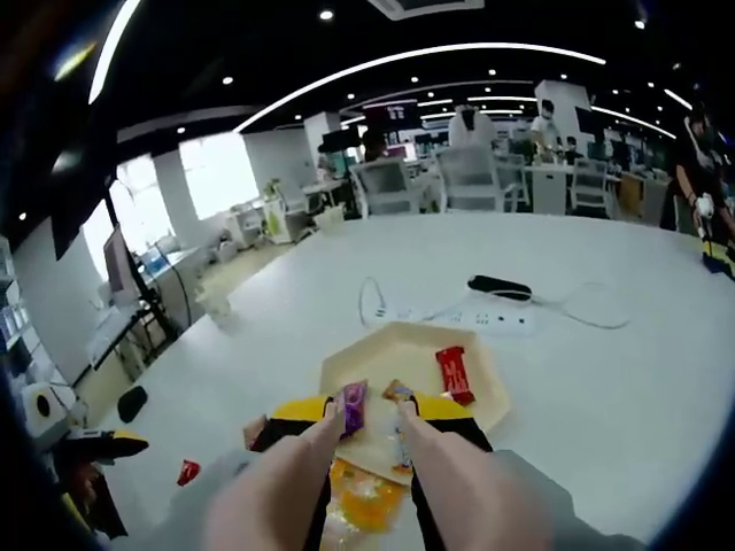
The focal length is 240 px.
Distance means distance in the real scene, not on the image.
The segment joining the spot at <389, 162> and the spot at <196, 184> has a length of 4.21 m.
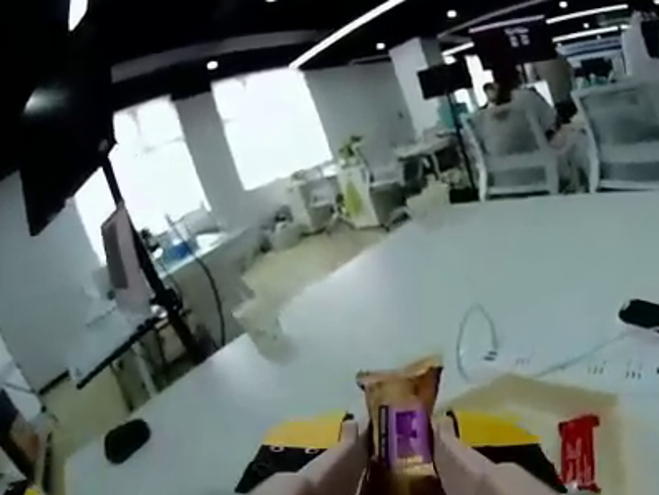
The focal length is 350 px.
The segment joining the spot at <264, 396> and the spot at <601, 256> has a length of 0.56 m.
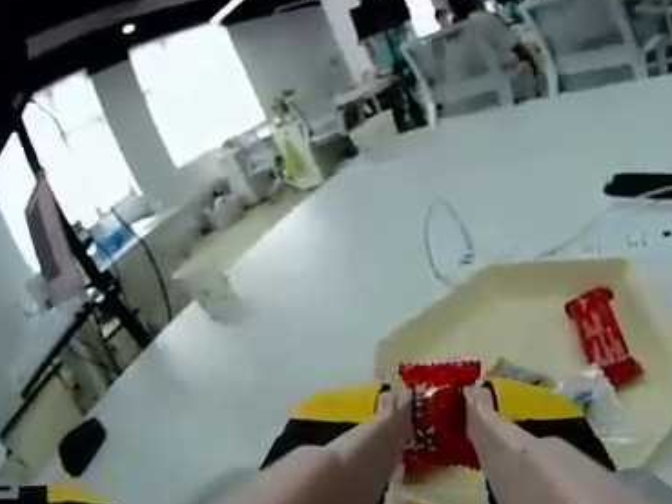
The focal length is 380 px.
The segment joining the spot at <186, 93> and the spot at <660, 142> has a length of 5.37 m.
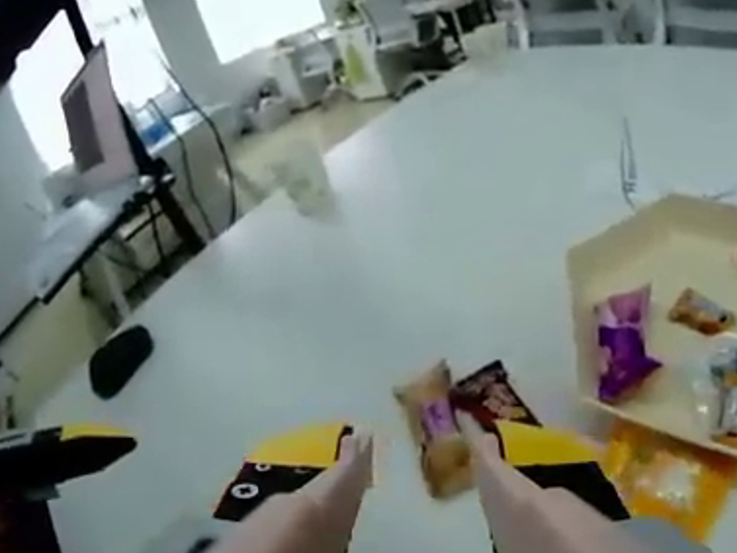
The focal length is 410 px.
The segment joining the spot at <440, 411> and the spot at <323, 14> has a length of 5.77 m.
